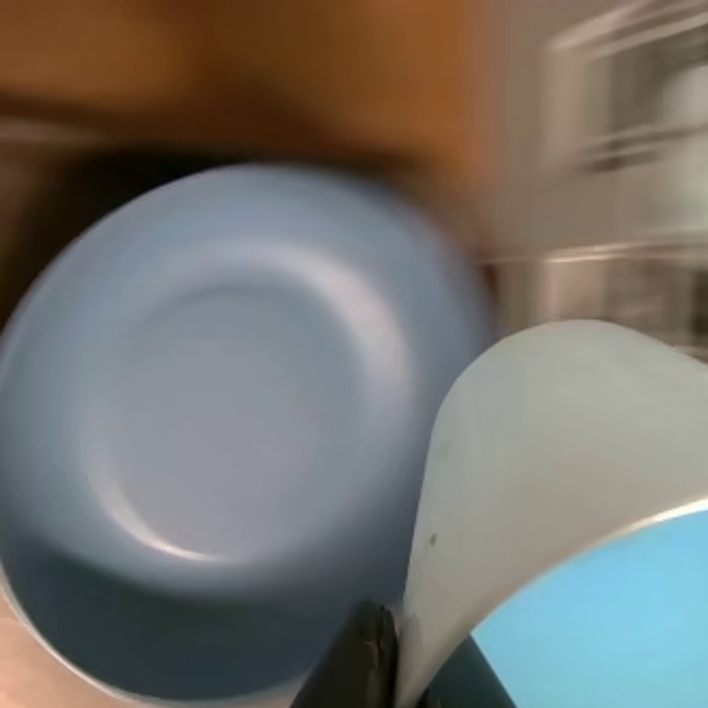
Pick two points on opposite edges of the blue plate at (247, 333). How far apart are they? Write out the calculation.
Physical size: about 19.8 cm
Edges: (121, 689), (303, 170)
Apparent size = sqrt((303 - 121)^2 + (689 - 170)^2) = 550 px
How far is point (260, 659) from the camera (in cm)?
28.5
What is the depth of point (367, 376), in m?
0.334
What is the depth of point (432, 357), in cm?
32.1
